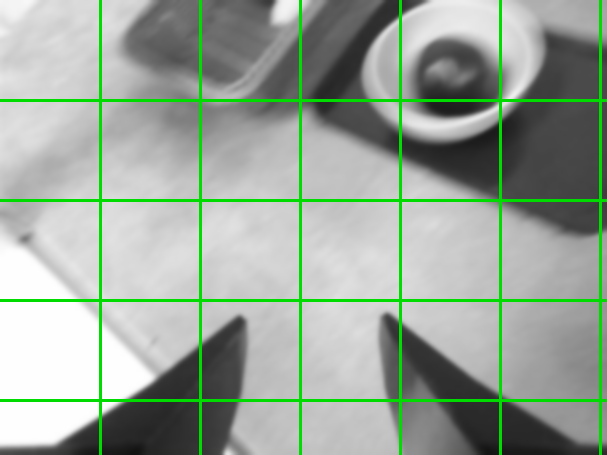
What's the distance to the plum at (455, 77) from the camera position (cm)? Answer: 31.4 cm
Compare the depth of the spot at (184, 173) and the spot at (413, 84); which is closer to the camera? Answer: The spot at (413, 84)
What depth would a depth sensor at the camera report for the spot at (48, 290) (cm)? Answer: 42.3 cm
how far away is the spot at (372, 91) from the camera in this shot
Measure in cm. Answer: 34.4 cm
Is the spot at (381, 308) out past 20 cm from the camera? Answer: Yes
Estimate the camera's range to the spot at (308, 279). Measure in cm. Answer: 34.3 cm
